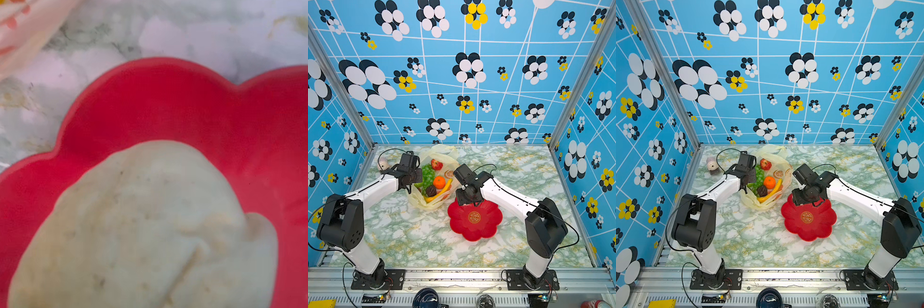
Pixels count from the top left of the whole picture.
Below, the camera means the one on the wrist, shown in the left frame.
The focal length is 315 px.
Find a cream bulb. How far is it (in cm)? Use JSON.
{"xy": [142, 266], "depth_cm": 6.6}
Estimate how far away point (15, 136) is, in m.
0.205
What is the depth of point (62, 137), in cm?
14.7
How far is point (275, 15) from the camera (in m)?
0.176
